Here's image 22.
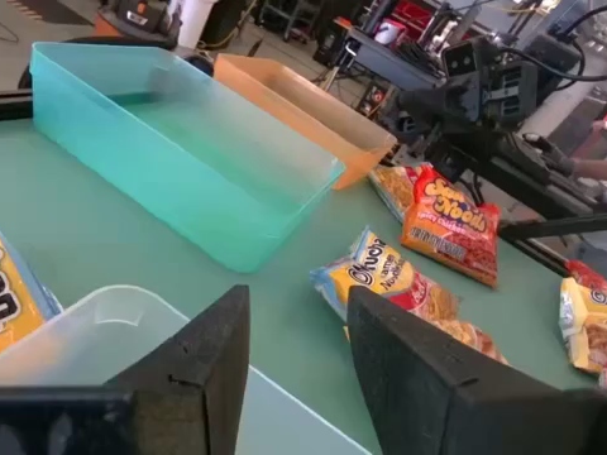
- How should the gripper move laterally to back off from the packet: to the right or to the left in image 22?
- left
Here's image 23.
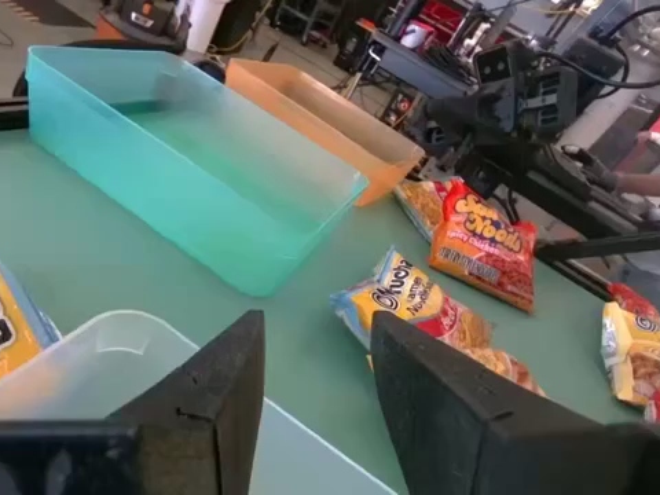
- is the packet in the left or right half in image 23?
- right
